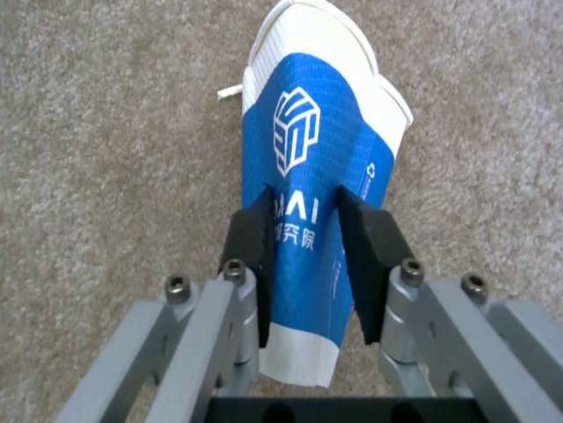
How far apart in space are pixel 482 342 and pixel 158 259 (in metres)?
0.149

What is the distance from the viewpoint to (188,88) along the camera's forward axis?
175 mm

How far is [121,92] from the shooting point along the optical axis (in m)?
0.173

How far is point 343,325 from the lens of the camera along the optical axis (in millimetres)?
139

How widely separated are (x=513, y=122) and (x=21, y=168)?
296mm

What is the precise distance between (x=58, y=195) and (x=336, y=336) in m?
0.165

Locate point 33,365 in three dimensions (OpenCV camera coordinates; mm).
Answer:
(-129, 60, 147)

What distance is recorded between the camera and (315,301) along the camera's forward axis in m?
0.125

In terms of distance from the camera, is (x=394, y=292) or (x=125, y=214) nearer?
(x=394, y=292)

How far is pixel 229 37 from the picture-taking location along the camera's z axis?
18.0 cm

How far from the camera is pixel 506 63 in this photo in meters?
0.181

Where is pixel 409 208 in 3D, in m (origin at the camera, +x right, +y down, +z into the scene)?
(0.073, -0.001, 0.166)

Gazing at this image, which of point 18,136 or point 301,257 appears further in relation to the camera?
point 18,136

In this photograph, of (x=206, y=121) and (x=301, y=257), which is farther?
(x=206, y=121)

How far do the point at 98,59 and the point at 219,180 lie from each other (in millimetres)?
97

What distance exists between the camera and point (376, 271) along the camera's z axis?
0.090 metres

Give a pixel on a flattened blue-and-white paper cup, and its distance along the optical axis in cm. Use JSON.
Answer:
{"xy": [314, 170], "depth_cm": 12.4}

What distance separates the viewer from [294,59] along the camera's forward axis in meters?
0.128
